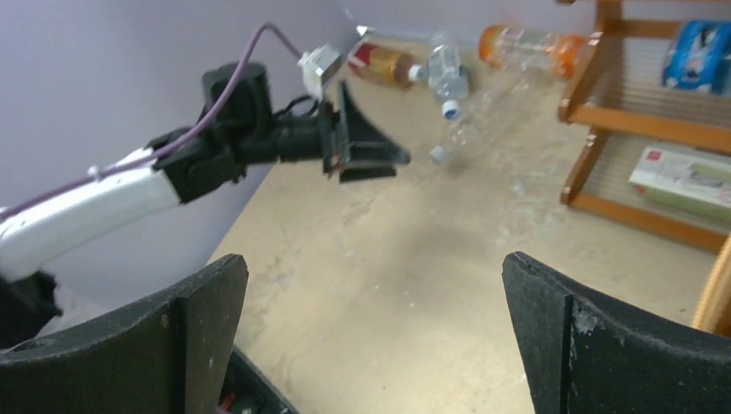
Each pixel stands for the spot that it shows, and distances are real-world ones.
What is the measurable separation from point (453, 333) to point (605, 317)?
0.538 m

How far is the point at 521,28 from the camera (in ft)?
2.333

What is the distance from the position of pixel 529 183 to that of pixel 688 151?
0.657ft

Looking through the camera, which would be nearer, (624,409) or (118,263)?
(624,409)

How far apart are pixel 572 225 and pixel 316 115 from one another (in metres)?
0.369

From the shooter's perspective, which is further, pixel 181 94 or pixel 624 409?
pixel 181 94

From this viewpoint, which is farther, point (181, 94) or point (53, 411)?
point (181, 94)

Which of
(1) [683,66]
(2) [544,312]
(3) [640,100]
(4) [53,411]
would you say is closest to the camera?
(4) [53,411]

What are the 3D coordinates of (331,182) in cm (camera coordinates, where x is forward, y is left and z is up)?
(85.7, 6.5, 4.8)

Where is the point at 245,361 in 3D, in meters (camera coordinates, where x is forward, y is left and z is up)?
(0.758, 0.209, -0.269)

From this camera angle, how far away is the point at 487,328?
1.886 ft

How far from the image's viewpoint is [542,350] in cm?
11.2

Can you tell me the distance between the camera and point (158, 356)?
90 mm

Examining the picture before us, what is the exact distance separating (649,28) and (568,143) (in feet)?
0.670

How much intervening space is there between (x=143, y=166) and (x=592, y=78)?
0.503 m

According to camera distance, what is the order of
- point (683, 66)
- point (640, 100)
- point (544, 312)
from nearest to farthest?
point (544, 312)
point (683, 66)
point (640, 100)

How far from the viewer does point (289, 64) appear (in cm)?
97.2

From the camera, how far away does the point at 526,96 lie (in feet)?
2.338

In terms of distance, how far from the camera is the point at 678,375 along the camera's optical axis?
61mm

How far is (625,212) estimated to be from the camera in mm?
528

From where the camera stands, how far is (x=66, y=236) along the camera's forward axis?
44.2cm

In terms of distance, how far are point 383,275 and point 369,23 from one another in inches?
24.88

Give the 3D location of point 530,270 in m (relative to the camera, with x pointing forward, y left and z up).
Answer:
(0.122, -0.047, -0.018)
